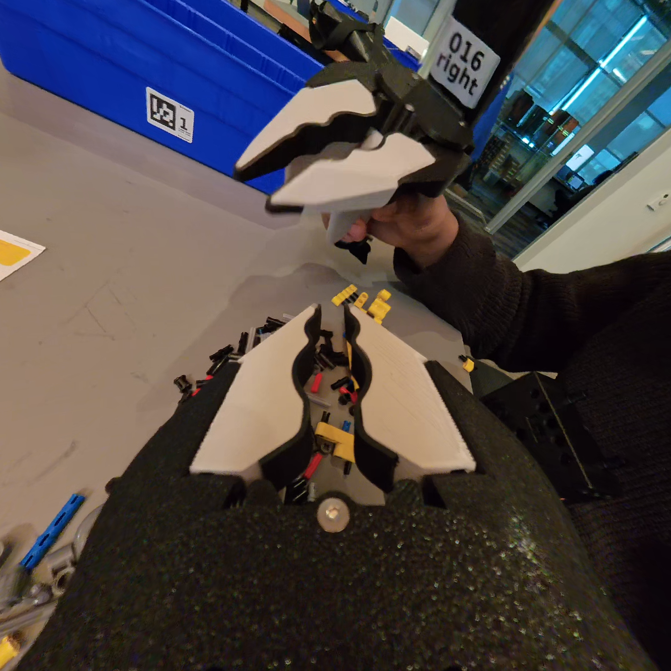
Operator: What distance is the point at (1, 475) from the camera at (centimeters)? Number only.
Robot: 11.4
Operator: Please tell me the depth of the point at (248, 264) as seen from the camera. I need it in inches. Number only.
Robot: 9.8
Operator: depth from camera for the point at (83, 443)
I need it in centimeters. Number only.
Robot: 13.1
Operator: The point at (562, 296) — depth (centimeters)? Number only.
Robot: 28.7
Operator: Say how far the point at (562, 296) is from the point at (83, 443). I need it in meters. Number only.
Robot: 0.393
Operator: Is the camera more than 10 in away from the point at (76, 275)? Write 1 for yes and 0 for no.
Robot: 0
